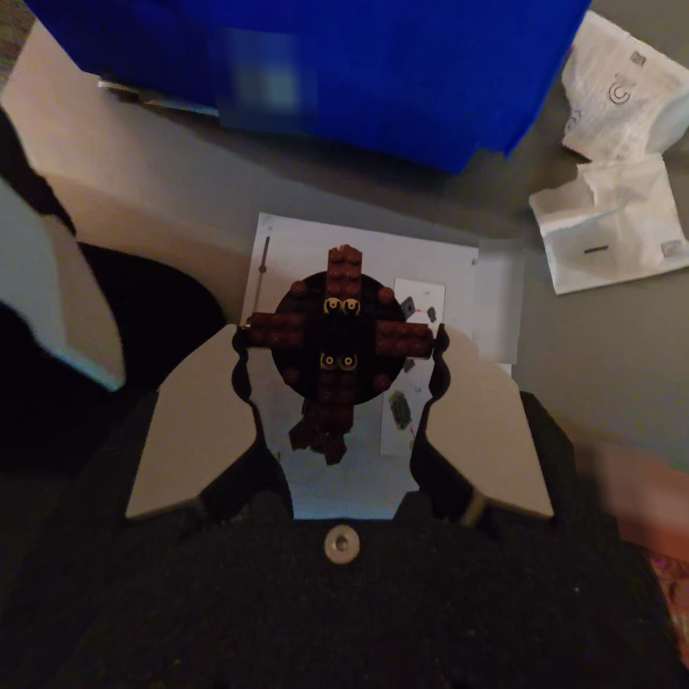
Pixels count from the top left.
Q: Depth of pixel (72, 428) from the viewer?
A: 6.0 inches
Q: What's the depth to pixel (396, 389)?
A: 7.1 inches
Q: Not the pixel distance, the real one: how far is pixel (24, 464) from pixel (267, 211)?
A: 7.7 inches
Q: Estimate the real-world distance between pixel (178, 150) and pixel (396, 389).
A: 8.6 inches
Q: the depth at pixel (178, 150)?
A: 7.8 inches
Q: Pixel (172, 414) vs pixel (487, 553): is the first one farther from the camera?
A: yes
